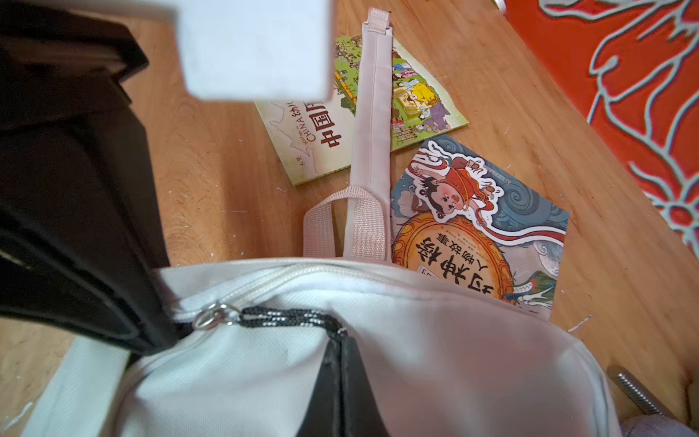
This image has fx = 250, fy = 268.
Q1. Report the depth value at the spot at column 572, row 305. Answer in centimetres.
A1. 23.0 centimetres

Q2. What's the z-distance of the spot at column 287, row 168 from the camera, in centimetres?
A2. 23.7 centimetres

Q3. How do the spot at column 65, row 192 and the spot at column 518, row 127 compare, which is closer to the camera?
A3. The spot at column 65, row 192

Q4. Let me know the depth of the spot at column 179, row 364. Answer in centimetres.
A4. 10.6 centimetres

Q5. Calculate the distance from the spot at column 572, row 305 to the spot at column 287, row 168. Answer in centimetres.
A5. 29.6 centimetres

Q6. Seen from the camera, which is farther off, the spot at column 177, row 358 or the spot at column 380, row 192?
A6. The spot at column 380, row 192

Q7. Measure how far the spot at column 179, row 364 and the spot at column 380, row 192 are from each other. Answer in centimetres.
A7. 18.6 centimetres

